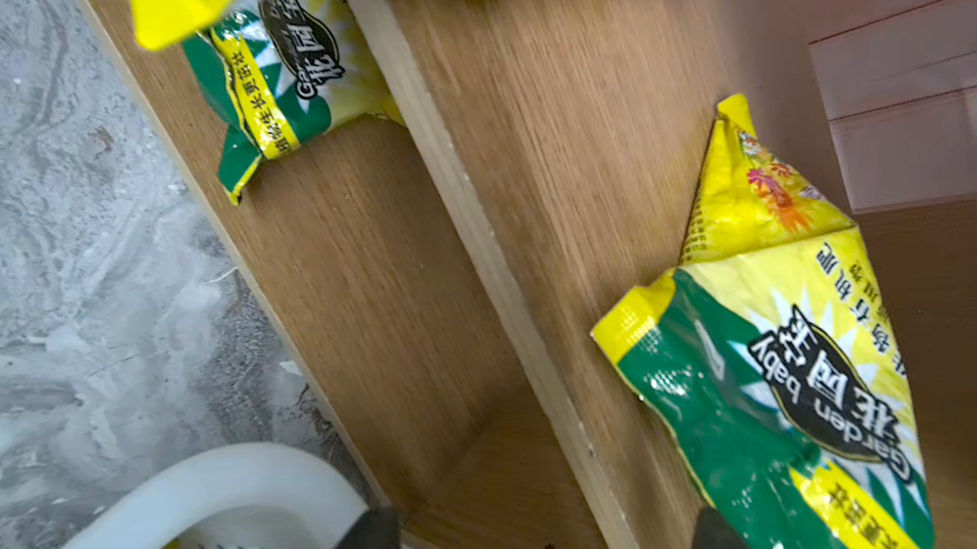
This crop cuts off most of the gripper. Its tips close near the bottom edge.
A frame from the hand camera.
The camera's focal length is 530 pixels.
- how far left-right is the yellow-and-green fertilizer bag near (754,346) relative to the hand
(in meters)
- 0.052 meters right
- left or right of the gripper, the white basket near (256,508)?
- Left
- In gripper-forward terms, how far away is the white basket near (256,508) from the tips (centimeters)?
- 3.2 centimeters
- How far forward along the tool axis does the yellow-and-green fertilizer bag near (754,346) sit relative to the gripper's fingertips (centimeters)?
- 4.8 centimeters
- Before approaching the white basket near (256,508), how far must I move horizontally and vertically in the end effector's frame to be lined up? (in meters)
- 0.077 meters left, then 0.035 meters down
